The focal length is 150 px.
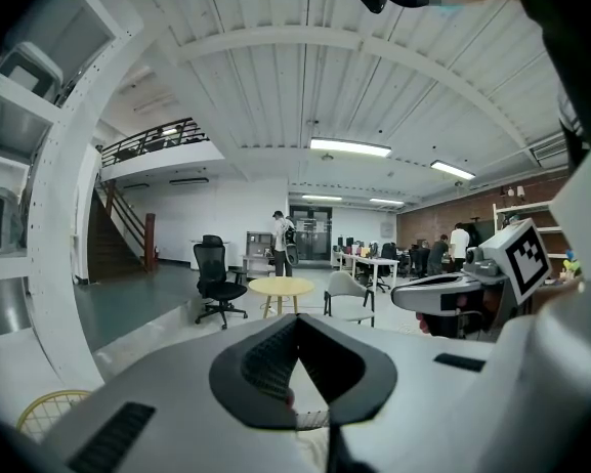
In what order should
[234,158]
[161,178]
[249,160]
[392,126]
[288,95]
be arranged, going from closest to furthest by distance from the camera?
[288,95] < [392,126] < [234,158] < [249,160] < [161,178]

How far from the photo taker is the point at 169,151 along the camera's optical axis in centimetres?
271.6

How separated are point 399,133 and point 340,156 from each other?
119.8 centimetres

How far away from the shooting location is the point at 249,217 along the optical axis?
397.2 cm

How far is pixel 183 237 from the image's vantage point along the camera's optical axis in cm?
391.9

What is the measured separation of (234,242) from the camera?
12.888 feet

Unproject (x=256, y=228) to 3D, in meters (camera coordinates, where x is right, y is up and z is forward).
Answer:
(-1.011, 0.199, 3.962)

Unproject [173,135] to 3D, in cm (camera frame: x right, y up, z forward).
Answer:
(-322.8, 267.5, 305.5)

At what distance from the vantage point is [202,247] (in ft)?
6.27

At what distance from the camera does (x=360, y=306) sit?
149.8 cm

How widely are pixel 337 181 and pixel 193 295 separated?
4.44 metres

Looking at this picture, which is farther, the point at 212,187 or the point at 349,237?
the point at 349,237

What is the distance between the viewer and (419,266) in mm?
3531

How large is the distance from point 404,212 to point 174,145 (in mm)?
7407

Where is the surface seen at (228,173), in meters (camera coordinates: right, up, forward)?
(-1.865, 1.769, 3.983)

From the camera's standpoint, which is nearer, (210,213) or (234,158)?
(234,158)

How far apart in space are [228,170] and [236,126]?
6.014 feet

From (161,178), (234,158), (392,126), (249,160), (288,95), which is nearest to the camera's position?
(288,95)

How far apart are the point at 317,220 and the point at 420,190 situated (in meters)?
3.73

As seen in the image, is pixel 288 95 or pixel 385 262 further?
pixel 385 262

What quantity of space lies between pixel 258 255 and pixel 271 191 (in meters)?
1.71

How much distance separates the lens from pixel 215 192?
397.1 cm

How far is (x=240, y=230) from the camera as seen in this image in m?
3.95
